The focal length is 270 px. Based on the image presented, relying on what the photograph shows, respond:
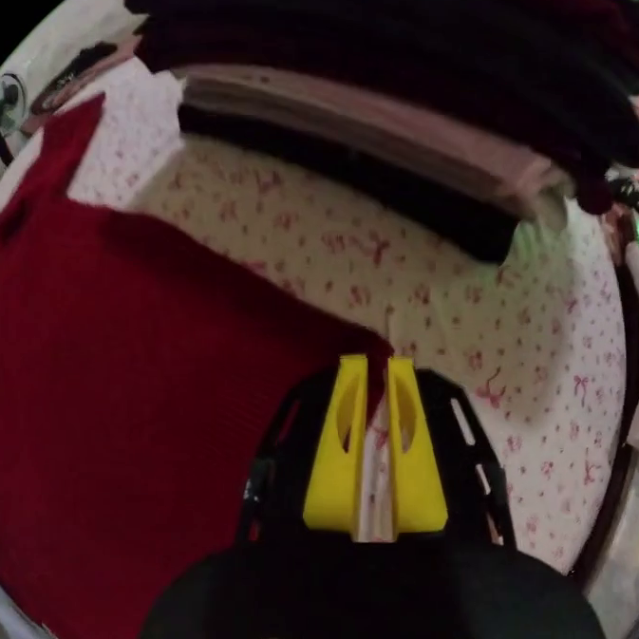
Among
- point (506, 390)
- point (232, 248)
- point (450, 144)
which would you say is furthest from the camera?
point (232, 248)

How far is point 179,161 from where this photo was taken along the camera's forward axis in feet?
0.855

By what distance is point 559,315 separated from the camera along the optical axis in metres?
0.197

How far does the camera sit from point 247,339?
0.566 ft

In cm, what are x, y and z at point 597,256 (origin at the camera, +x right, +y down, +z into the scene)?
(37.2, -11.0, 23.3)

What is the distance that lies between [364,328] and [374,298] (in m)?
0.032

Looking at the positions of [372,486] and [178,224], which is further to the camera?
[178,224]

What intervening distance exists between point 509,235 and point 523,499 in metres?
0.230

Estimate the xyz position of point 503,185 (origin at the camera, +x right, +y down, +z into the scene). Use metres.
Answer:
(0.113, -0.093, 0.137)

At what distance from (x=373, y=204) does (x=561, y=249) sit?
23.4 centimetres

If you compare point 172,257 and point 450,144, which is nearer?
point 450,144

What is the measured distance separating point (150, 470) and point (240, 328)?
11.4 centimetres

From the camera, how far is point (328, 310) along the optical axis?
19.4 centimetres

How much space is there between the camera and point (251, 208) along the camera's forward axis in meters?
0.230

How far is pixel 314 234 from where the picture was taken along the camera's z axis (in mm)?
219

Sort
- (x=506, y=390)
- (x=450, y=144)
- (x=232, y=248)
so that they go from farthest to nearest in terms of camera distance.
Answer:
(x=232, y=248) → (x=506, y=390) → (x=450, y=144)

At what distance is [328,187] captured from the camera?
0.784 feet

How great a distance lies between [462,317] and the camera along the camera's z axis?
7.62 inches

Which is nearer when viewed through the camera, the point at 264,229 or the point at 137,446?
the point at 137,446

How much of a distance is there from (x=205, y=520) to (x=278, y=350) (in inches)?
4.81

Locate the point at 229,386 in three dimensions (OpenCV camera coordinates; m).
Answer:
(-0.058, 0.040, 0.162)

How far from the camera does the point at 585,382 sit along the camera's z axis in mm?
172

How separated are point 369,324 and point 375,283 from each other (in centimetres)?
3.4
